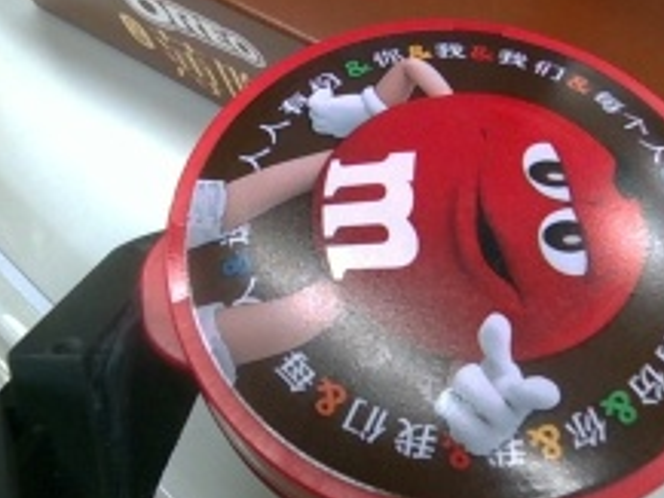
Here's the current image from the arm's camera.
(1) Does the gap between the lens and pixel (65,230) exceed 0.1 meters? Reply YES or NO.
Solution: YES
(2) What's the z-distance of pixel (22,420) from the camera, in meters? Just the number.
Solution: 0.072
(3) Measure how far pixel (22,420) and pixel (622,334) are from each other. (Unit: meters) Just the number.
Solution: 0.063
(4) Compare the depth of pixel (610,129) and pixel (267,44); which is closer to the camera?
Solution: pixel (610,129)
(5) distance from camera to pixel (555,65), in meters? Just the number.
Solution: 0.083
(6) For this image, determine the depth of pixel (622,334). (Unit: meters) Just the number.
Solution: 0.067
